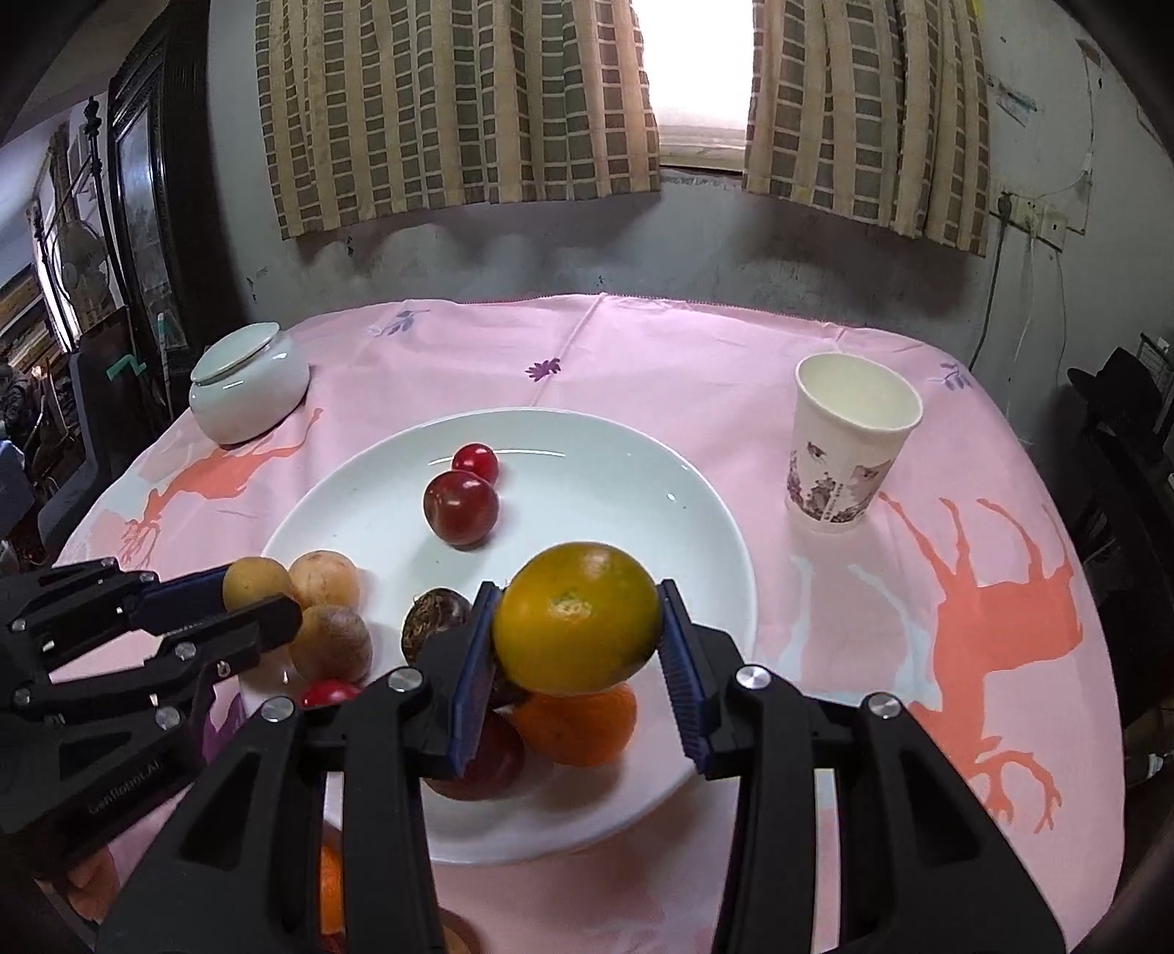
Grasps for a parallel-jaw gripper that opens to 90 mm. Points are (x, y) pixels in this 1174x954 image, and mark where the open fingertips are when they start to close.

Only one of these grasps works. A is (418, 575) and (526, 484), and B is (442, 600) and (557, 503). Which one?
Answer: A

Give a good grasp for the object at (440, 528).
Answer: [[403, 528], [536, 520]]

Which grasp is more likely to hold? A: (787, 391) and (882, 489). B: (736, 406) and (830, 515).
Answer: A

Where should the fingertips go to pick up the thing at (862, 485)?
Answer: [[774, 400], [916, 462]]

